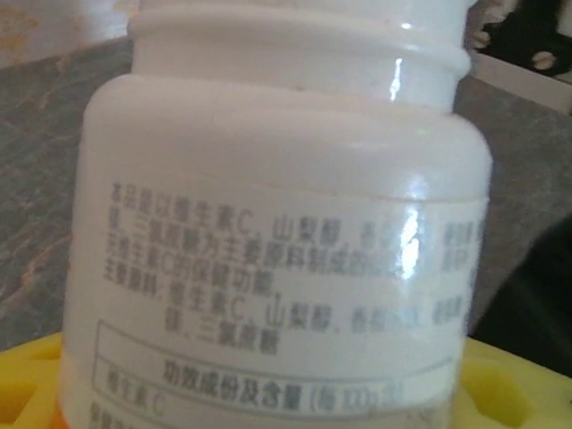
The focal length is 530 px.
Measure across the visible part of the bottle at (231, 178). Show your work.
Real size ≈ 4.6 cm
Endpoints: (78, 164), (485, 202)
Apparent size = √((485 − 78)² + (202 − 164)²) = 409 px
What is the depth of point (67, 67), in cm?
54.3
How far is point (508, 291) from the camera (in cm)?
11.8
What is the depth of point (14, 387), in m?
0.068
